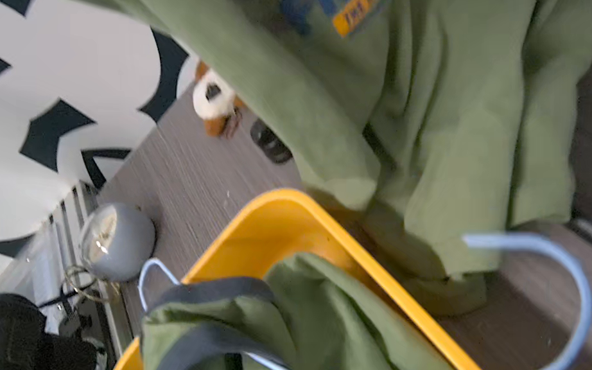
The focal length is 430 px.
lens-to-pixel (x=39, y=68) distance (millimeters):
593
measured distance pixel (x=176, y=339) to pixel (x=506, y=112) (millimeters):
223
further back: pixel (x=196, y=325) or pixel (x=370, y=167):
pixel (x=370, y=167)
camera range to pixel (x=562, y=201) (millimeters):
229
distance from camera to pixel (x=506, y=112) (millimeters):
254
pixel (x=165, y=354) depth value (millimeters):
230
